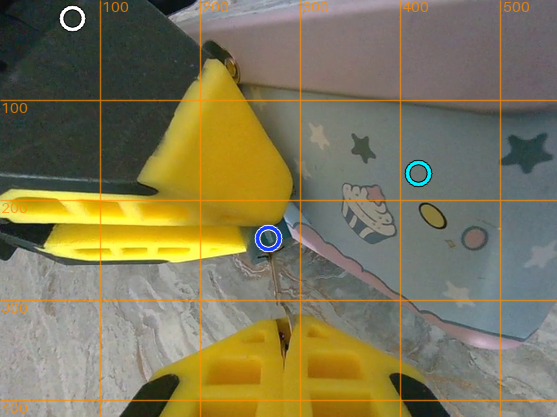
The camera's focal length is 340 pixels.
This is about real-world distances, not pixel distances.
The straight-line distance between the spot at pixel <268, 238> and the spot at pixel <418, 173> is 0.045 meters.
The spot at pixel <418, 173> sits 0.063 meters from the camera.
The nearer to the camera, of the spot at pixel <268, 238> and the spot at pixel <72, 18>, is the spot at pixel <72, 18>.
